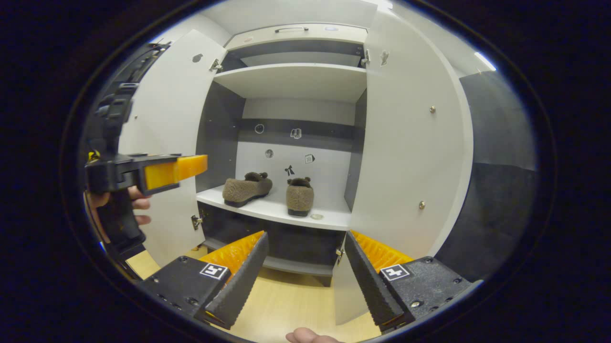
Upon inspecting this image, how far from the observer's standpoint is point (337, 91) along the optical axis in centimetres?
48.1

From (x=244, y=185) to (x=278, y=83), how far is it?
1.365 ft

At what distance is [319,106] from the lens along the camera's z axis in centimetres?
59.9

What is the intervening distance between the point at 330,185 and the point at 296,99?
1.497ft

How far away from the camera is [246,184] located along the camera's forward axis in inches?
15.92

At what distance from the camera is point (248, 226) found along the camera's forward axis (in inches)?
23.70

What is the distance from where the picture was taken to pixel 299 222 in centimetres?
37.9

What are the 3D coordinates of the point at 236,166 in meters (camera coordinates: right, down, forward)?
(-0.334, -0.048, 0.674)

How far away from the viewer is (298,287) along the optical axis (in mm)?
413

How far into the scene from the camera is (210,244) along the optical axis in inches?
16.65

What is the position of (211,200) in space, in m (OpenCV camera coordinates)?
(-0.290, 0.088, 0.398)

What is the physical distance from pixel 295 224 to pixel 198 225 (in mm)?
349

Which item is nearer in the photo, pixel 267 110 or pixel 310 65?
pixel 310 65

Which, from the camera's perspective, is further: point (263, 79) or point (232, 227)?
point (232, 227)

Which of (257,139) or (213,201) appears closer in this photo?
(213,201)

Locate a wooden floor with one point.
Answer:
(286, 299)

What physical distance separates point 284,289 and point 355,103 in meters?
0.877

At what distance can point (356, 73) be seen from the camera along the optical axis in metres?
0.324
